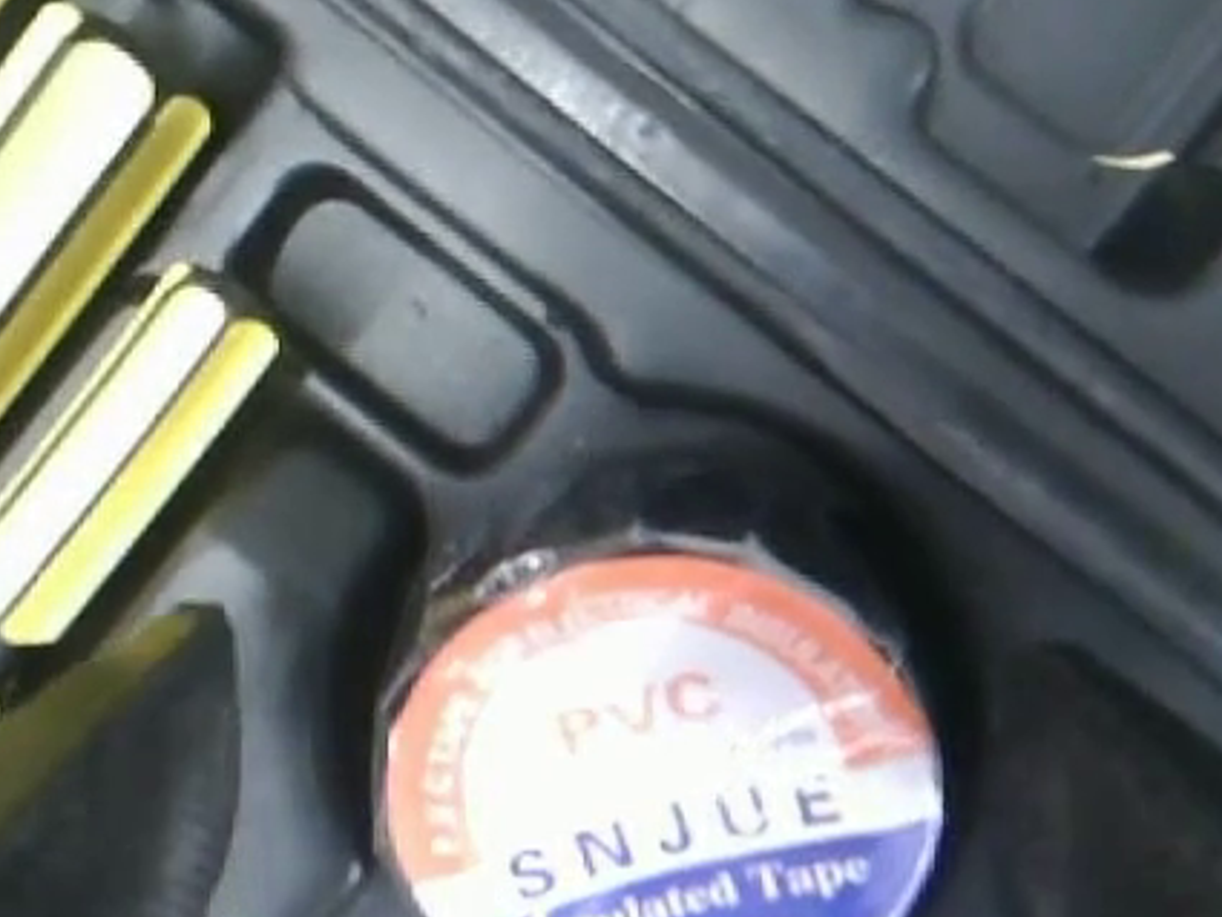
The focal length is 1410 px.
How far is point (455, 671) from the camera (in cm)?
12.8
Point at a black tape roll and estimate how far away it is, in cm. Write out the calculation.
Location: (657, 820)
Endpoints: (378, 792), (923, 704)
Size in the image = sqrt((923 - 378)^2 + (792 - 704)^2) = 552 px
Actual size ≈ 5.0 cm
Distance from the camera = focal length * actual size / size in the image = 1410 * 5.0 / 552 = 12.8 cm
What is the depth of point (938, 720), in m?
0.13
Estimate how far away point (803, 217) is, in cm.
12.7
